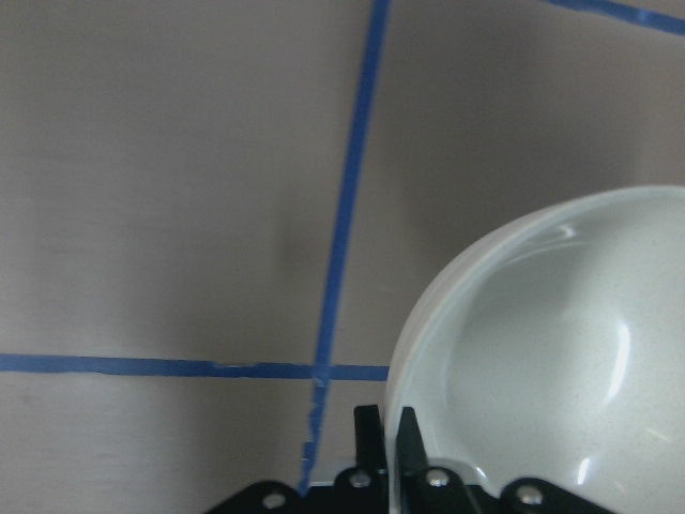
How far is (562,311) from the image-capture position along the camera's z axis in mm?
203

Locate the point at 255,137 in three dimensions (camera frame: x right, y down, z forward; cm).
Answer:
(-4.8, -6.2, 26.0)

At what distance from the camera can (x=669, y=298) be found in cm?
20.5

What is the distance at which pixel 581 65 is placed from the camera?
0.954 feet

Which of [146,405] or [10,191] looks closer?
[10,191]

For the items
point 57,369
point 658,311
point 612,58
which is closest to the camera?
point 658,311

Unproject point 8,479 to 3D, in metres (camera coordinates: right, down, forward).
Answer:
(-0.185, 0.122, 0.268)

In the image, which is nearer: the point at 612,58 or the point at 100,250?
the point at 100,250

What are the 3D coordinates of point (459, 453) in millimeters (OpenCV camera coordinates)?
(47, 83, 208)

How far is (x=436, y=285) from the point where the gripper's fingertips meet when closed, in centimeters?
5.9

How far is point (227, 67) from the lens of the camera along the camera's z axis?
9.85 inches

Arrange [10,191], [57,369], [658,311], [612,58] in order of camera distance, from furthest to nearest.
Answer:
1. [612,58]
2. [57,369]
3. [10,191]
4. [658,311]

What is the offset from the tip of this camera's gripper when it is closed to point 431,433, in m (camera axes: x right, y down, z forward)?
(0.022, 0.012, 0.036)

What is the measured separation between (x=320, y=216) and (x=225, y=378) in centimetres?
10.7

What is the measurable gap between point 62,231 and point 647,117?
0.34m

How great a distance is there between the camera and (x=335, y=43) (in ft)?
0.85

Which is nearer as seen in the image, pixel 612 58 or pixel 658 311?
pixel 658 311

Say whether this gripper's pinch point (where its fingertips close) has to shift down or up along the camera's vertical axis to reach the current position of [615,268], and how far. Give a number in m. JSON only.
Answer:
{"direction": "up", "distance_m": 0.053}

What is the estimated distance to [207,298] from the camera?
0.27m

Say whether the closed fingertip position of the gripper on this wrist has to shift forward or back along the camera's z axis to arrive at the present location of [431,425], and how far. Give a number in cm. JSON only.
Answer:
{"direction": "forward", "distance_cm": 3.6}

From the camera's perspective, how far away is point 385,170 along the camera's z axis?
0.28 m

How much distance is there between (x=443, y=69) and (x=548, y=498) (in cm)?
23.0

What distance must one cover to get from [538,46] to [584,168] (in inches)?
3.10

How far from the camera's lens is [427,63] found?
271mm

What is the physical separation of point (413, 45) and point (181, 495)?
28.9 centimetres

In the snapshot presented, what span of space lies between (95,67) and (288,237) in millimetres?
125

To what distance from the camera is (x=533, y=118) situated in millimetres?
291
